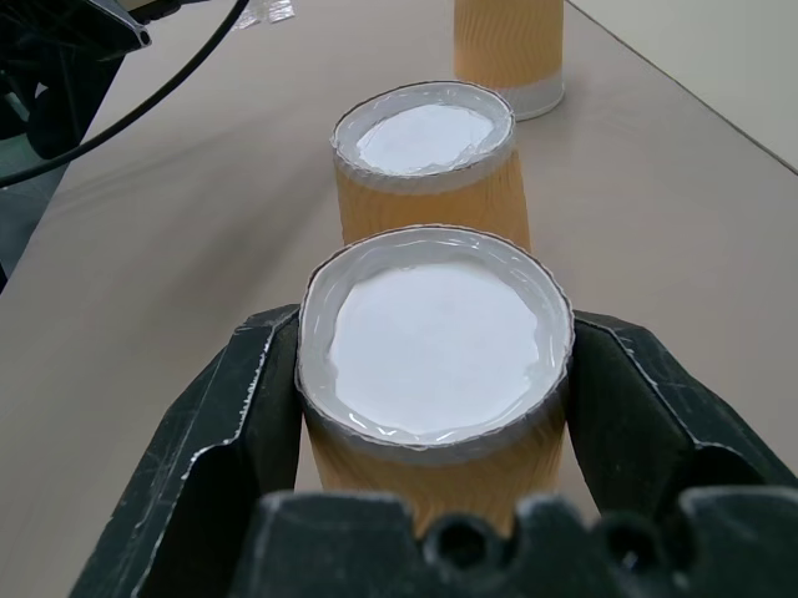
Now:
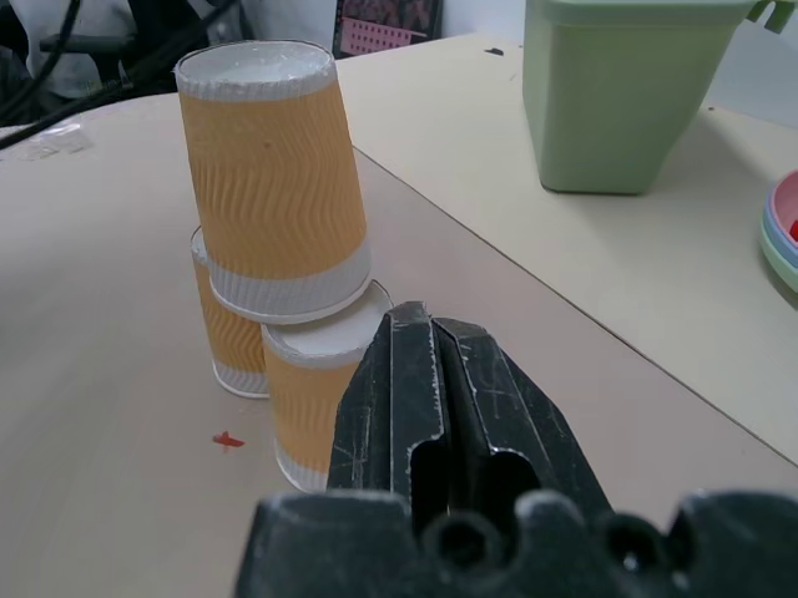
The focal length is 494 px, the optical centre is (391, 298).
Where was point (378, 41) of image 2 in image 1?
out of view
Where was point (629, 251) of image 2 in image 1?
out of view
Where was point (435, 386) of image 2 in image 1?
on the gripper
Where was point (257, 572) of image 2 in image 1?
on the gripper
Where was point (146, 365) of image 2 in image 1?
[286, 267]
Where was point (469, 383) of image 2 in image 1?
on the gripper
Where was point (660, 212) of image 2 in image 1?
out of view
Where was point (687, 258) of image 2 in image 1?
out of view
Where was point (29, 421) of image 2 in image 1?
[158, 309]
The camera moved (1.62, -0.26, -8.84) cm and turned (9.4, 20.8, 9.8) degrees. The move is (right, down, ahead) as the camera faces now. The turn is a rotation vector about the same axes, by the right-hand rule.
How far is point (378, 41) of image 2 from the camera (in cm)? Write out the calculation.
In image 1: out of view, so can't triangulate
Estimated depth ~ 106.3 cm
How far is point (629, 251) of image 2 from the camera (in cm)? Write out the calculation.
In image 1: out of view, so can't triangulate
Estimated depth ~ 36.8 cm
